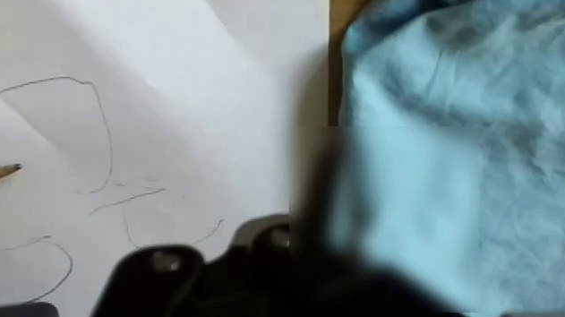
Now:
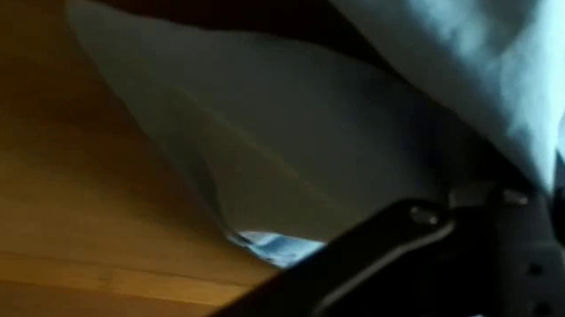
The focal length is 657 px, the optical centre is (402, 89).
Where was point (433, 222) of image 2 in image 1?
on the gripper
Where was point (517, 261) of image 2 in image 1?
on the gripper
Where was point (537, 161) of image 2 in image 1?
moved
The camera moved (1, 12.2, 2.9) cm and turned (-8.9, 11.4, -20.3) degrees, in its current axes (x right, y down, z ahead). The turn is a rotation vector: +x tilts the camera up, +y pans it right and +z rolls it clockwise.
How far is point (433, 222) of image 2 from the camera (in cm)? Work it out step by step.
In image 1: it moves with the camera, so can't triangulate
Depth by eye ≈ 11.9 cm
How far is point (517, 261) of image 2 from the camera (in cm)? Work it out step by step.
In image 1: it moves with the camera, so can't triangulate
Depth by eye ≈ 10.0 cm
